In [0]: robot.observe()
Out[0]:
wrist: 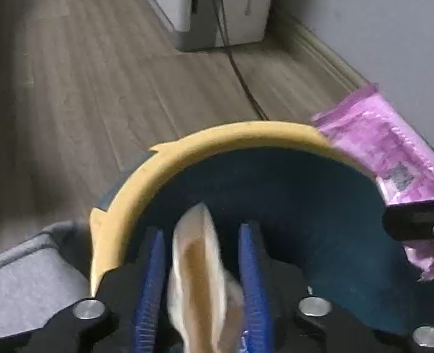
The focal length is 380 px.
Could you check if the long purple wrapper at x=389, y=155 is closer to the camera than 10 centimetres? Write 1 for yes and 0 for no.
0
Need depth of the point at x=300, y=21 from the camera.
85.3 centimetres
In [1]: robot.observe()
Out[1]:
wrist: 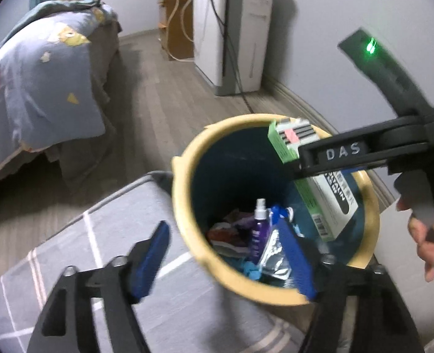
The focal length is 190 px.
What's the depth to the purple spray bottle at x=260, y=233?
33.4 centimetres
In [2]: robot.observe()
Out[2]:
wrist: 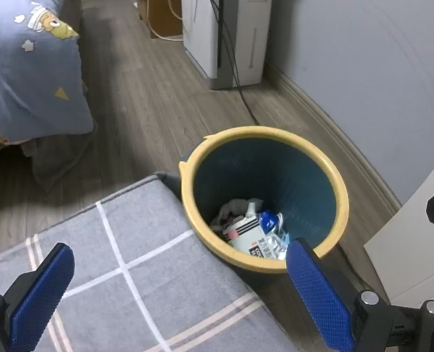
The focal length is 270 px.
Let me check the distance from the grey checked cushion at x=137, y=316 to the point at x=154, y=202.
17.2 centimetres
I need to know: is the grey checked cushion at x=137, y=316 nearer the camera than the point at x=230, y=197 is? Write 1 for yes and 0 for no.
1
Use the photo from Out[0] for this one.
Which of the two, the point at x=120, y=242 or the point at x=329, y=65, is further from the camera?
The point at x=329, y=65
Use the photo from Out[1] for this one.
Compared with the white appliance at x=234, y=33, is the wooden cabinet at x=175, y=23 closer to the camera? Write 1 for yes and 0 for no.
0
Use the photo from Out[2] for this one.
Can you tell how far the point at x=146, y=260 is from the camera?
33.5 centimetres
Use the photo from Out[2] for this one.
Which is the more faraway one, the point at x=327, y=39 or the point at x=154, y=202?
The point at x=327, y=39
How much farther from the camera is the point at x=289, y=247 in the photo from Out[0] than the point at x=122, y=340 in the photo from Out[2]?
13.9 centimetres
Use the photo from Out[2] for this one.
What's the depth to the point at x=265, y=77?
109.8 centimetres
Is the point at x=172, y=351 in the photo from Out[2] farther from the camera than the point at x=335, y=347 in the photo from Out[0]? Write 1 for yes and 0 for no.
1
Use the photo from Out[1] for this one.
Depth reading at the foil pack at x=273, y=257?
31.7 centimetres
